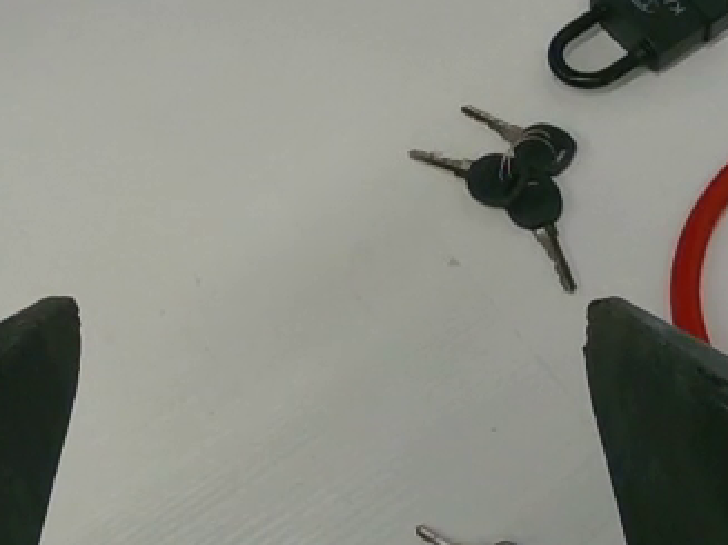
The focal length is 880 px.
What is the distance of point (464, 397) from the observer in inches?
15.10

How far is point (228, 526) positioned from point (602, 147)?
0.25 m

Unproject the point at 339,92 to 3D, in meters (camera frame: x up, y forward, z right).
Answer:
(0.098, 0.465, -0.013)

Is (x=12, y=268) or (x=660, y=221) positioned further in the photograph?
(x=12, y=268)

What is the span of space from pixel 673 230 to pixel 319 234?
0.17m

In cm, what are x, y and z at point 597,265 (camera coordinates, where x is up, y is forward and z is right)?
(0.4, 39.9, 10.6)

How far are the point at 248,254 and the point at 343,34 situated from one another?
0.467 ft

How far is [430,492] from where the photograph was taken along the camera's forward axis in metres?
0.37

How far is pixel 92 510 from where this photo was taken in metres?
0.39

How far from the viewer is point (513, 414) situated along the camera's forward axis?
1.237 ft

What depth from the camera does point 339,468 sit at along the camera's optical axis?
37.9 cm

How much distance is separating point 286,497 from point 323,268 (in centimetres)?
10.8

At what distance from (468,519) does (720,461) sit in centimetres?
27.3

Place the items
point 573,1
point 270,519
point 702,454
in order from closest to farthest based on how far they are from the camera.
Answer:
point 702,454
point 270,519
point 573,1

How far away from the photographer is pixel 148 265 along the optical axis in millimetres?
438

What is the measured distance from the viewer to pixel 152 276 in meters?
0.43

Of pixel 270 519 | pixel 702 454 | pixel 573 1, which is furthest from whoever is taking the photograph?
pixel 573 1

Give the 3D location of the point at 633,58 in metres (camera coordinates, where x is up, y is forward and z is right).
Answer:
(0.106, 0.427, 0.133)

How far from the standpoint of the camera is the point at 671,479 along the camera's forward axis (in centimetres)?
11.4

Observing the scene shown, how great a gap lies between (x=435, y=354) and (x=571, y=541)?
0.311 feet

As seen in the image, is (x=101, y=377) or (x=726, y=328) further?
(x=101, y=377)

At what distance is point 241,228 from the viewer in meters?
0.44
